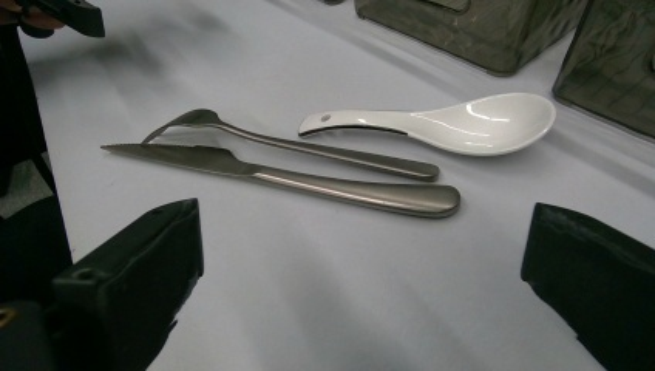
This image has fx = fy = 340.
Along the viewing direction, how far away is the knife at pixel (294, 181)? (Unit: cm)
17.9 cm or so.
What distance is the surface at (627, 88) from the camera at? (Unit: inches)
I'd say 6.2 in.
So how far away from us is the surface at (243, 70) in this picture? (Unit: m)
About 0.269 m from the camera.
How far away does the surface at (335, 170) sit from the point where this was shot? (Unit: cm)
About 18.6 cm from the camera.
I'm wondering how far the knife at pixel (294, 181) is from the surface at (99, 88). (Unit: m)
~0.230 m
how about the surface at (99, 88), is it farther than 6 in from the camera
Yes
